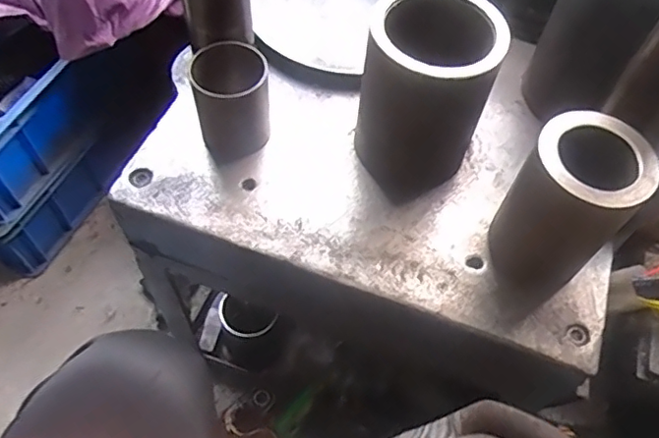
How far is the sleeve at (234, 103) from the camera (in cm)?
54.3
